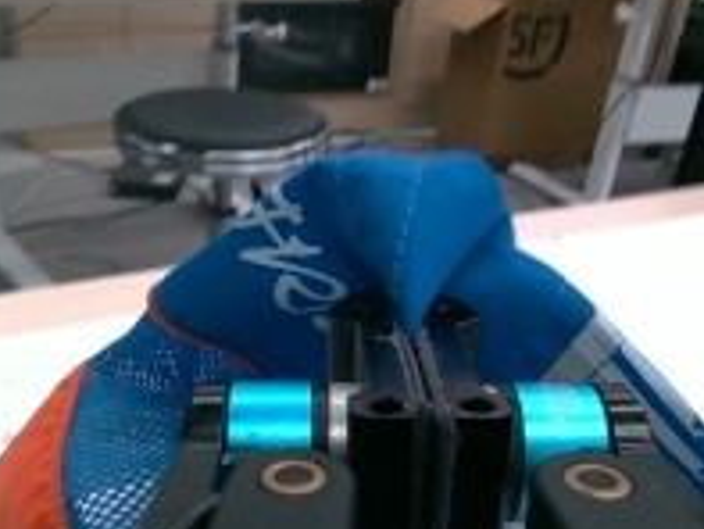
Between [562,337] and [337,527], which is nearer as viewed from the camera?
[337,527]

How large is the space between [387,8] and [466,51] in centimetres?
36.3

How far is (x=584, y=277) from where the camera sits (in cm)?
40.2

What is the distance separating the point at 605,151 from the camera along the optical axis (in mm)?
2119

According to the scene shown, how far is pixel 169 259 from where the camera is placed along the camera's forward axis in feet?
5.81

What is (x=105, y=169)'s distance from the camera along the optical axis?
225.8cm

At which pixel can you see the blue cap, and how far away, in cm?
(405, 244), 12.6 cm

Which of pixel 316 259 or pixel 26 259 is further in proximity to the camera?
pixel 26 259

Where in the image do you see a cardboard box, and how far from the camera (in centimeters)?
(505, 55), 240.2 centimeters

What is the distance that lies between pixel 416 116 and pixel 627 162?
0.75 metres

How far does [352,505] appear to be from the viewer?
6.8 cm

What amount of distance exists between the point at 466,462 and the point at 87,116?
1.75 m

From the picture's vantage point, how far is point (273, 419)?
8.8 centimetres

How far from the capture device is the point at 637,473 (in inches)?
2.89

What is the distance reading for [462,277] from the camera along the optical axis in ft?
0.47

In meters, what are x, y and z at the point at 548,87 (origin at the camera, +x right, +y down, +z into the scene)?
(0.611, -0.549, 2.499)

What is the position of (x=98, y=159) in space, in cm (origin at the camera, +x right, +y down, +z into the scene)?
(-76.6, -31.4, 233.3)

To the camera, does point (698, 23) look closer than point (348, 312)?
No

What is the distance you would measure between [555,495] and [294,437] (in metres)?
0.03
